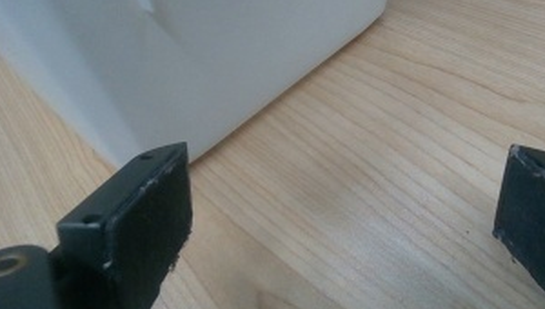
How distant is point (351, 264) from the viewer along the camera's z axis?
12.4 centimetres

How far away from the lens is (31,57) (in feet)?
0.373

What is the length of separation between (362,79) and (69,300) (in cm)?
14.9

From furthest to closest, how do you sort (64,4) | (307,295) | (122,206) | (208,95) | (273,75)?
(273,75) > (208,95) > (307,295) > (64,4) > (122,206)

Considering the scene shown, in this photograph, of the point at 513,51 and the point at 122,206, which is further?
the point at 513,51

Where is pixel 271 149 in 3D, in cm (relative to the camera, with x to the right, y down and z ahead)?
(0.0, -0.2, 16.2)

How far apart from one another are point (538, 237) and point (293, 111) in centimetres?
11.3

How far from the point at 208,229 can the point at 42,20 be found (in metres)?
0.080

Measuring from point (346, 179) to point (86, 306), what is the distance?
0.099 meters

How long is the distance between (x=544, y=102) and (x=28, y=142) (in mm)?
228

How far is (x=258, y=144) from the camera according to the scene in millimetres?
165

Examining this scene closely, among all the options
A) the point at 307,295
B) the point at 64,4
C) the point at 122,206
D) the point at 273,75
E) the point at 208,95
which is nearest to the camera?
the point at 122,206

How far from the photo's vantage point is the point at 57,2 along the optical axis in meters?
0.096

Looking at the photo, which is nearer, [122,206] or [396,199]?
[122,206]

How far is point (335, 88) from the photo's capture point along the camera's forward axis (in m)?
0.180

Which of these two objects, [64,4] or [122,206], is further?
[64,4]

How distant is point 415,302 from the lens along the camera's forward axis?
0.113m

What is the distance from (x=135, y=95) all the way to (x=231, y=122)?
46 millimetres

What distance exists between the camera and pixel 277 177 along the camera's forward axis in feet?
0.499

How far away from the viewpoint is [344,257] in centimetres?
12.6

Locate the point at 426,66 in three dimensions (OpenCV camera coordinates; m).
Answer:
(0.072, -0.041, 0.180)

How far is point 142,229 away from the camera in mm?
74

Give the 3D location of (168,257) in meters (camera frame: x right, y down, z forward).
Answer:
(-0.022, 0.021, 0.085)
